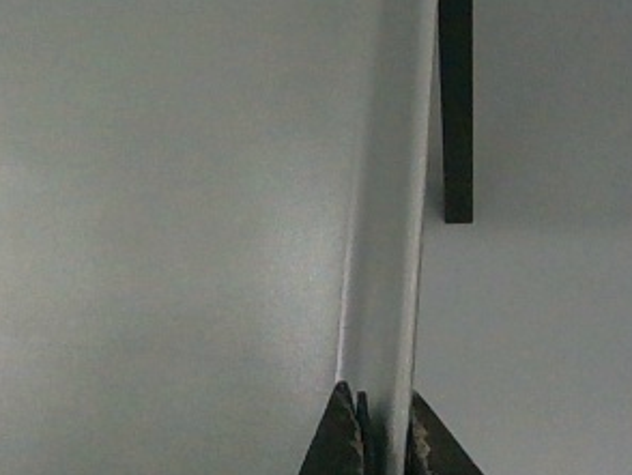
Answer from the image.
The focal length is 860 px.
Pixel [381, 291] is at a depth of 102 mm.
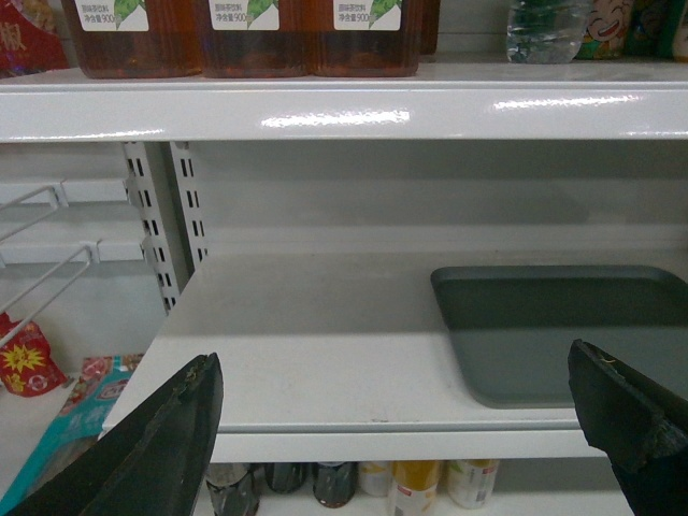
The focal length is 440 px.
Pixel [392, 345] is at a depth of 498 mm.
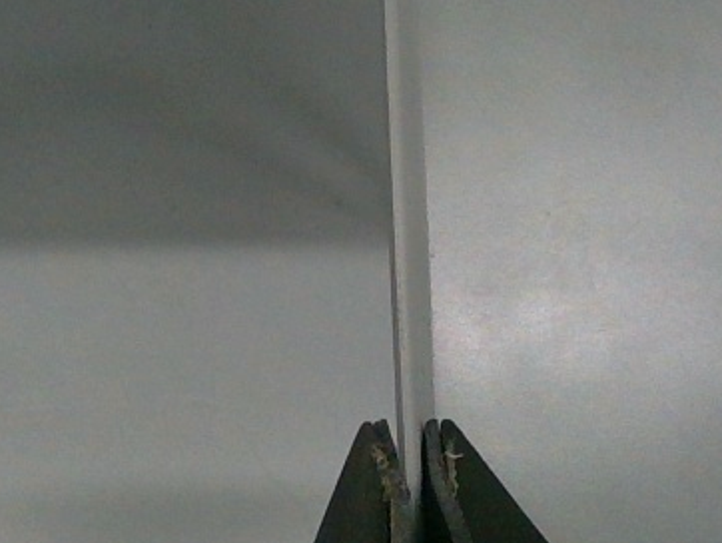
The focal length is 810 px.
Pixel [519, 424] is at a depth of 107 mm.
